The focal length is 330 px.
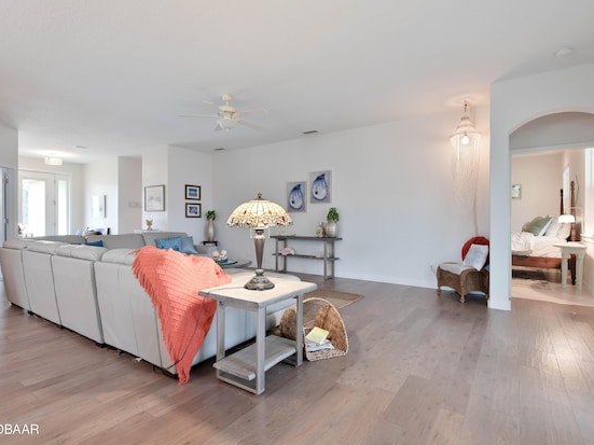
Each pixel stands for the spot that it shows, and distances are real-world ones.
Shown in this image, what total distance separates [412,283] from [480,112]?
2.64 m

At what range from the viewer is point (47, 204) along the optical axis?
8570mm

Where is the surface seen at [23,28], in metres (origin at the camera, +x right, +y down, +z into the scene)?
(-2.18, -1.54, 2.57)

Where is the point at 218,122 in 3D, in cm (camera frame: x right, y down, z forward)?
(-97, -124, 401)

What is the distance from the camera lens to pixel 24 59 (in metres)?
3.09

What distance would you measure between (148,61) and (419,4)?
2.48 meters

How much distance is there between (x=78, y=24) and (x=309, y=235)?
455 centimetres

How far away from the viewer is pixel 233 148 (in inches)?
281

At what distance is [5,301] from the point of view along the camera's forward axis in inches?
163

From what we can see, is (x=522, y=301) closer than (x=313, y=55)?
No

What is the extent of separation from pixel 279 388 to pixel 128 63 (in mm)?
3227

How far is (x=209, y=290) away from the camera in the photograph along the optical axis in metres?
2.15

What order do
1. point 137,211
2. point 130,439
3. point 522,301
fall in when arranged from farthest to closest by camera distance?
point 137,211
point 522,301
point 130,439

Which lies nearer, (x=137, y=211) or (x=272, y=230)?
(x=272, y=230)

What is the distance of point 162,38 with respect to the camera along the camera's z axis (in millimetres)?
2741

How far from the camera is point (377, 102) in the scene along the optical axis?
435 cm

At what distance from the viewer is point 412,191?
5.07 meters

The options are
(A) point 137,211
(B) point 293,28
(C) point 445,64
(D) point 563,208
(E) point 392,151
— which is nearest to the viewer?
(B) point 293,28

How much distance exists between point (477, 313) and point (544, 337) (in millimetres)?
771

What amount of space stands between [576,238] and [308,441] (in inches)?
248

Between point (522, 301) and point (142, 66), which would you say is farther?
point (522, 301)

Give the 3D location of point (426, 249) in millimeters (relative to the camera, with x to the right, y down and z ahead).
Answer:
(1968, 410, 4956)

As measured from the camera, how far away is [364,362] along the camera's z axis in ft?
7.89
